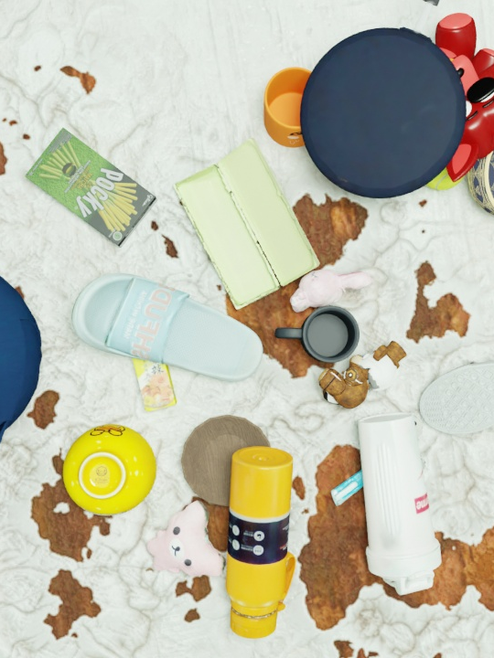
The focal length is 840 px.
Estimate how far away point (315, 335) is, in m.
1.042
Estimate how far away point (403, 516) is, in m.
1.014
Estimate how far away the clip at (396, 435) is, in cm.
111.1
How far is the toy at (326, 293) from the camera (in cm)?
108.8
